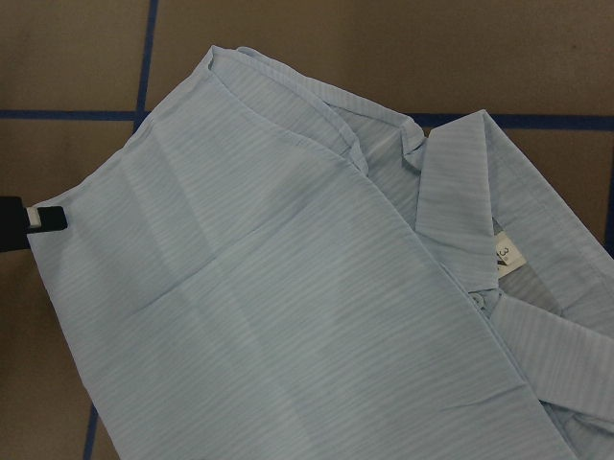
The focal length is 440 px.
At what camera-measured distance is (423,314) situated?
313 millimetres

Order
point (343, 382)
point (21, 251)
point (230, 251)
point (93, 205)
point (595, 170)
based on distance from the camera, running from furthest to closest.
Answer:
1. point (21, 251)
2. point (93, 205)
3. point (230, 251)
4. point (343, 382)
5. point (595, 170)

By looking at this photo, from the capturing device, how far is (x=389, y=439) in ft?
1.035

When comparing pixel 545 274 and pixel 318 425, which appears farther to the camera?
pixel 318 425

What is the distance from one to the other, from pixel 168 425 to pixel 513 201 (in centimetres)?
32.6

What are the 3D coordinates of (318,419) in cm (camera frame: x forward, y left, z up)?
(33.4, -0.7, -14.4)

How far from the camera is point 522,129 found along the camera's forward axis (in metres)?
0.303

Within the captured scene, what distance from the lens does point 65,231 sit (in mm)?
433

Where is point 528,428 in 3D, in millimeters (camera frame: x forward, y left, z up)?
(285, -142, -129)

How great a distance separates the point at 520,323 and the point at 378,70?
0.208m

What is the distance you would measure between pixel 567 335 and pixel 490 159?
12.5 centimetres

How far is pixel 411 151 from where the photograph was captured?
321mm

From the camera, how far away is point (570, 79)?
0.296 metres

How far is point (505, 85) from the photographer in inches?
12.16

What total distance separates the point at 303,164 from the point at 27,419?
374 mm

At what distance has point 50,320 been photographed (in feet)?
1.433

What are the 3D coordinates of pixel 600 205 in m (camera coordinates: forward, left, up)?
(0.283, -0.187, 0.015)

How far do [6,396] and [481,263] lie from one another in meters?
0.474

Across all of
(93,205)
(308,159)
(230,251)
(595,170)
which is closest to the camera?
(595,170)

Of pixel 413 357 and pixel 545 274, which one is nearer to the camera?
pixel 545 274

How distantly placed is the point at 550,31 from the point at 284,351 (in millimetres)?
300

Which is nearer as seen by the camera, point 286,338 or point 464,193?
point 464,193

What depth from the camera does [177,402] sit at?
375 mm
